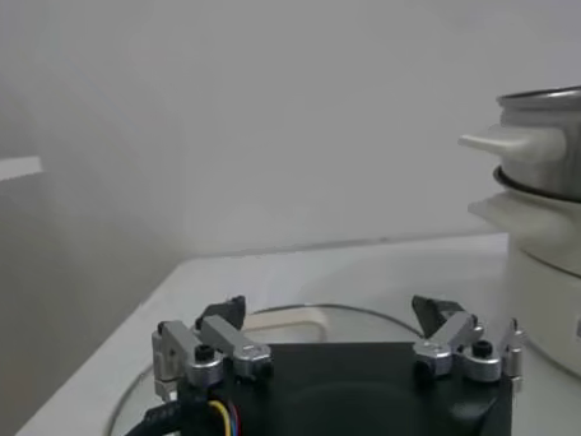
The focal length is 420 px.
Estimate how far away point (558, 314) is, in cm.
32.5
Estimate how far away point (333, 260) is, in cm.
63.3
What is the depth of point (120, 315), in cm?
76.0
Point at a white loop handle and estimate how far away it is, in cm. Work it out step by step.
Position in the image: (524, 144)
Edge pixels: (459, 141), (564, 146)
Size in pixels = sqrt((564 - 459)^2 + (146 - 141)^2) = 105 px
True size ≈ 8.2 cm
Depth = focal length * true size / size in pixels = 420 * 8.2 / 105 = 32.8 cm
